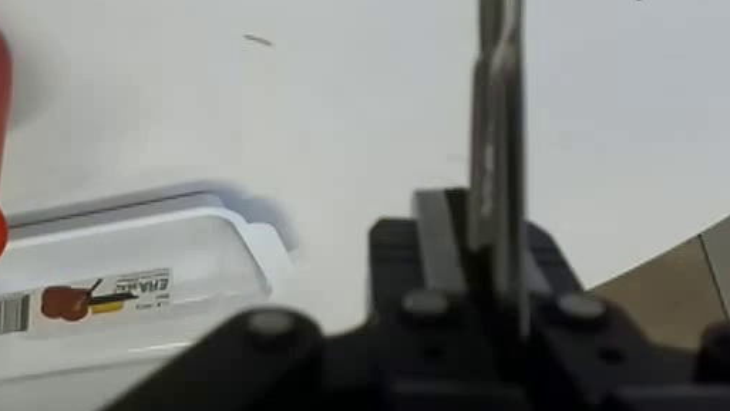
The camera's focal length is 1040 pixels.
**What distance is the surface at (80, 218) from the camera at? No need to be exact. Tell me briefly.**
Roughly 48 cm from the viewpoint.

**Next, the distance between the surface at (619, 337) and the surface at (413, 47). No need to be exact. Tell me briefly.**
Approximately 29 cm.

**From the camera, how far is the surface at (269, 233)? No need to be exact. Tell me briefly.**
The depth is 48 cm.

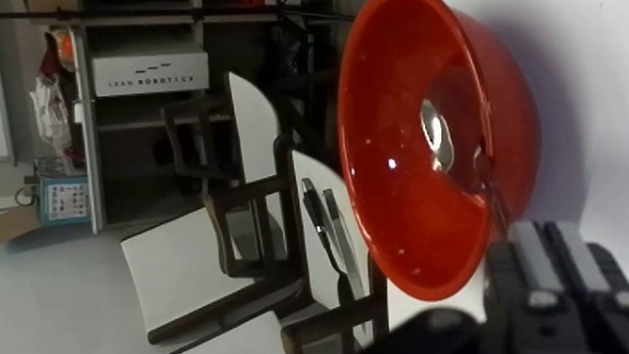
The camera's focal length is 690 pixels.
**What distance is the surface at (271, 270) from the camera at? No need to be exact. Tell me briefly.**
Roughly 163 cm from the viewpoint.

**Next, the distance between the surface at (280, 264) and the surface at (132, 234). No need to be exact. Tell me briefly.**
Approximately 69 cm.

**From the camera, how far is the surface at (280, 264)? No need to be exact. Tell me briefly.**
The depth is 164 cm.

